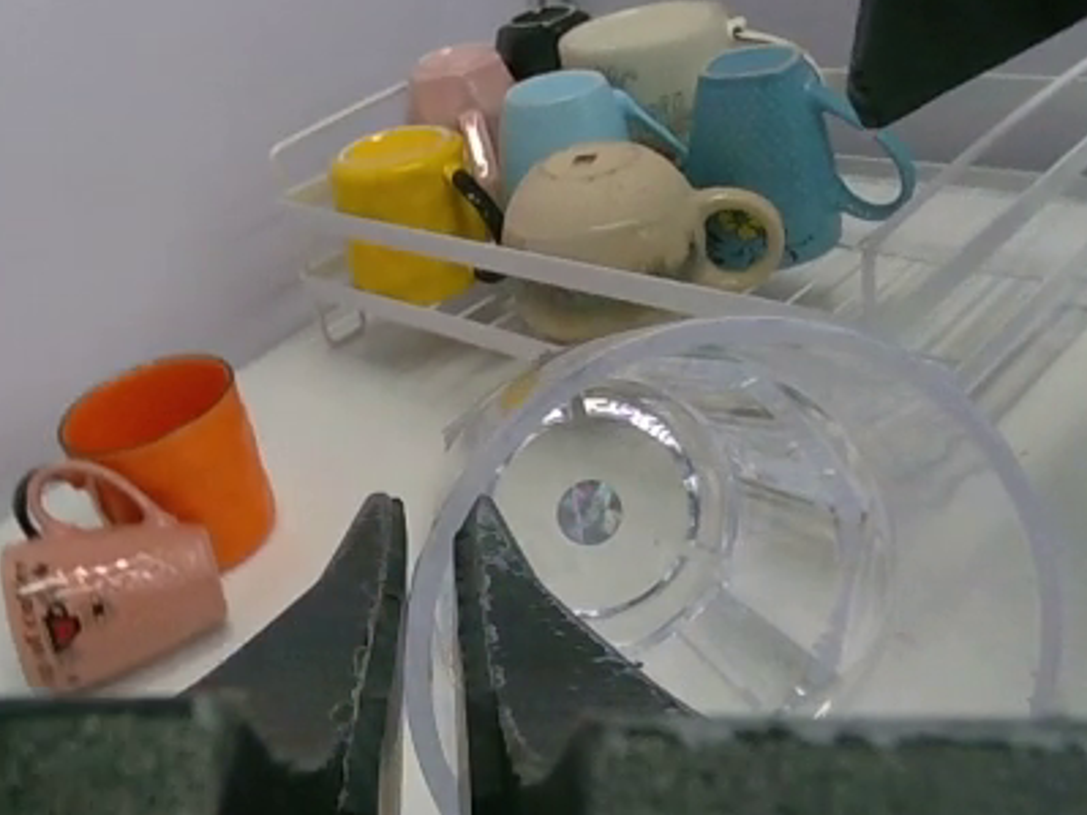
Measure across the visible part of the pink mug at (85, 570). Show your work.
Physical size ≈ 8.8 cm
Endpoints: (3, 594), (207, 536)
Apparent size = √((207 - 3)² + (594 - 536)²) = 212 px
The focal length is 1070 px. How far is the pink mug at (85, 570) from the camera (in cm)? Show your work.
Depth = focal length · physical size / apparent size = 1070 · 8.8 / 212 = 44.4 cm
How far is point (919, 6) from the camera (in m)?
0.280
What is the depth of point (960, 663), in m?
0.143
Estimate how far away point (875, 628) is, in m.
0.151
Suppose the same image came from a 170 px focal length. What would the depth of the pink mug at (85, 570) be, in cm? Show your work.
Depth = focal length · physical size / apparent size = 170 · 8.8 / 212 = 7.1 cm
